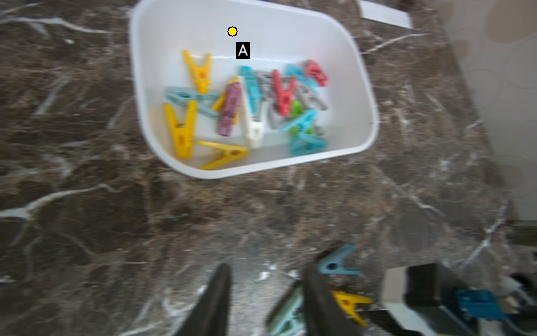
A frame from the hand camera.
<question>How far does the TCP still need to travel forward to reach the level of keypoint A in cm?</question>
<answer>Approximately 19.1 centimetres.</answer>
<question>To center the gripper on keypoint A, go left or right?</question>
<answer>Left.</answer>
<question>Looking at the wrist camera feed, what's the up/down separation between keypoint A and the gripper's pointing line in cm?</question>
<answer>Up 12.1 centimetres.</answer>
